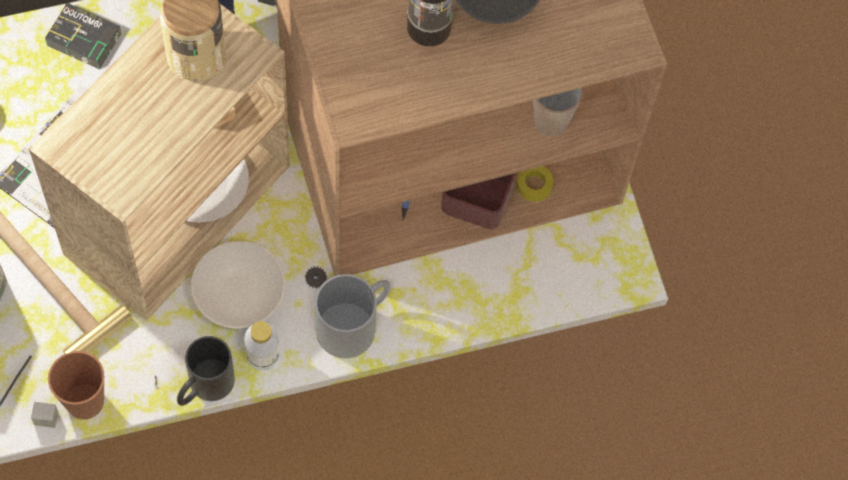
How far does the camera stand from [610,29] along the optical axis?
8.906ft

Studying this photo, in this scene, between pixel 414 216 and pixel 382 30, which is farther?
pixel 414 216

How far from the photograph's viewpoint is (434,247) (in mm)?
3075

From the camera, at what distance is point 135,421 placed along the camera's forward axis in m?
2.955

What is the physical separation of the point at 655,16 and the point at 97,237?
69.31 inches

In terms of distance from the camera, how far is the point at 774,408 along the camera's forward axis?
12.838ft

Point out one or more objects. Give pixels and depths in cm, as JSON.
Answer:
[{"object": "mug", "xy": [347, 314], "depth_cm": 302.9}, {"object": "cup", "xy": [78, 383], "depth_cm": 296.3}]

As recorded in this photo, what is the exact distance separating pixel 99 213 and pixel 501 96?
562mm

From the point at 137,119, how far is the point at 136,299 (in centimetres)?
33.6

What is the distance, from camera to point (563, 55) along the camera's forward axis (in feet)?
8.846

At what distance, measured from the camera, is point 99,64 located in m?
3.163

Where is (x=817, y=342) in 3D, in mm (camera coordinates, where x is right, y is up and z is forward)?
(772, -201, 3970)

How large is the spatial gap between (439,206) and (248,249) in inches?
11.90

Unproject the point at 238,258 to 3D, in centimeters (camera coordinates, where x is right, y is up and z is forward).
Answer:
(-27.9, -2.8, 304.3)

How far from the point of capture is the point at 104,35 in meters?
3.168

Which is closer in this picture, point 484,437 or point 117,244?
point 117,244

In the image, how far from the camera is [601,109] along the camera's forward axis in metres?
2.922

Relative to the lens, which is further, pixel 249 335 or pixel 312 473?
pixel 312 473
